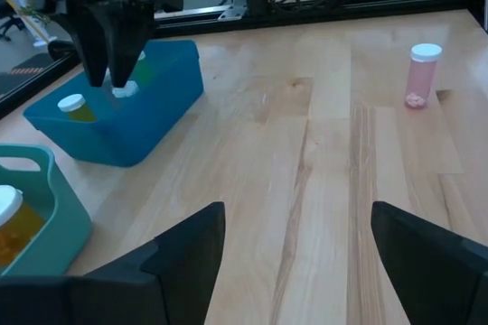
Question: A vertical partition drawn in the image halfway between the white cap near column 1, row 197 and the pink translucent bottle near column 427, row 52 splits the picture in two. Which part holds the white cap near column 1, row 197: right or left?
Answer: Left.

Question: Would the NumPy slice img[:, img.shape[1] // 2:] include the pink translucent bottle near column 427, row 52?
Answer: Yes.

Question: Seen from the wrist camera, if a straight sideways move brings the gripper against the white cap near column 1, row 197, which side of the white cap near column 1, row 197, left or right, gets touched?
Answer: Right.

